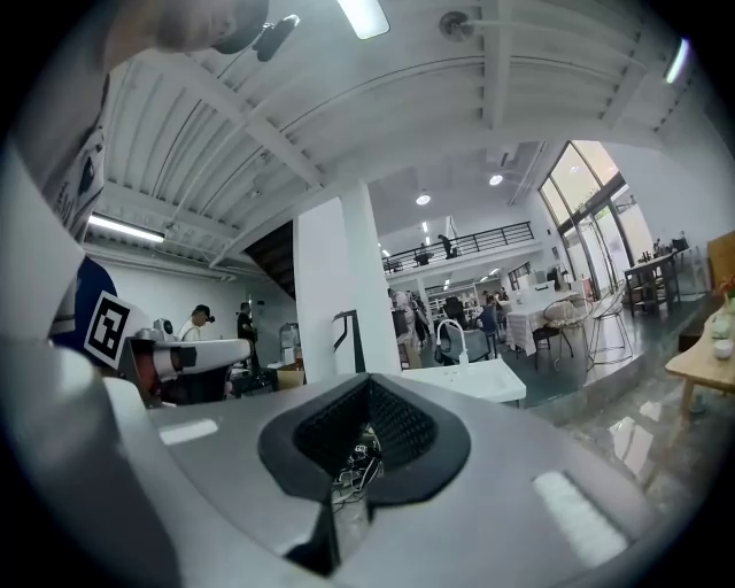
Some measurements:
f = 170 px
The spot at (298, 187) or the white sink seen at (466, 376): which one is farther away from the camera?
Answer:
the spot at (298, 187)
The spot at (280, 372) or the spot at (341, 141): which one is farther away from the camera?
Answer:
the spot at (280, 372)
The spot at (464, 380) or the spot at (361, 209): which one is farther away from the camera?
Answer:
the spot at (361, 209)
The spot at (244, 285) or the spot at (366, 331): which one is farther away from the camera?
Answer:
the spot at (244, 285)
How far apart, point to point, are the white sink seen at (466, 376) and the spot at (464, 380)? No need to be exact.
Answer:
6 centimetres
